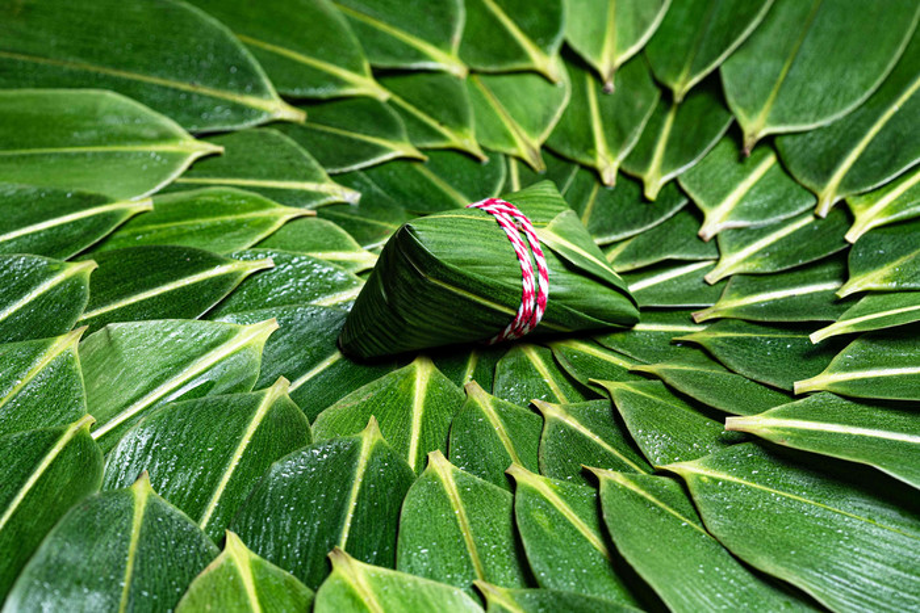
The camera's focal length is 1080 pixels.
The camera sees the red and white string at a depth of 14.2 inches.
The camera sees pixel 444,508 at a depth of 12.4 inches.
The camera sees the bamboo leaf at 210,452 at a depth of 12.9 inches.
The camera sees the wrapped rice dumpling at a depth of 13.9 inches.
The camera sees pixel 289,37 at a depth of 18.2 inches.
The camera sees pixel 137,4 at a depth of 17.7 inches.
